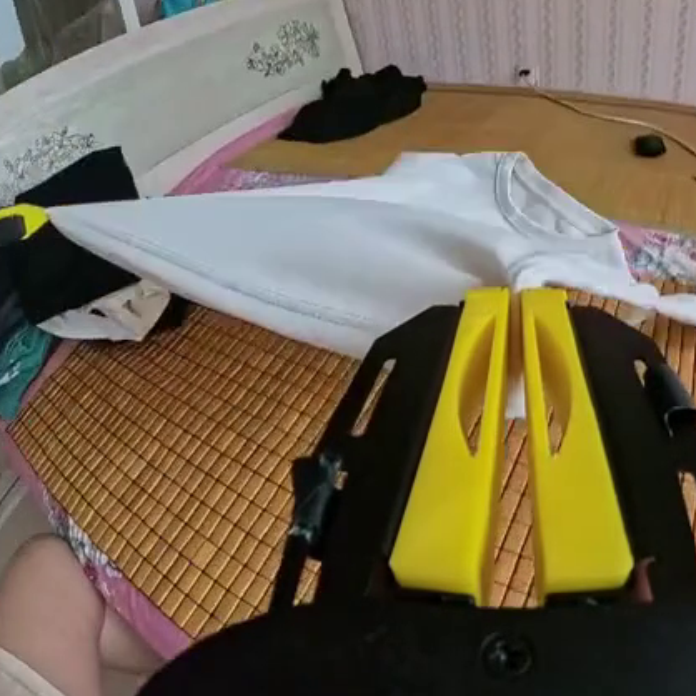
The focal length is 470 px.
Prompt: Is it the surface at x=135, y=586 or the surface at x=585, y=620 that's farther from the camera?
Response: The surface at x=135, y=586 lies farther out.

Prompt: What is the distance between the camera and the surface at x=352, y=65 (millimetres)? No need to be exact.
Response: The surface at x=352, y=65 sits about 1986 mm away.

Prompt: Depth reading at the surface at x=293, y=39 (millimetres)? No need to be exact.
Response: Close to 1756 mm.

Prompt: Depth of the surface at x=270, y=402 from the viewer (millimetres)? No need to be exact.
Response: Depth: 823 mm.

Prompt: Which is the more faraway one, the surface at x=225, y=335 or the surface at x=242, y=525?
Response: My answer is the surface at x=225, y=335.

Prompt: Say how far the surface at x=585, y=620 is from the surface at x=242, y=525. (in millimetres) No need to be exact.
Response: Around 694 mm, point to point.

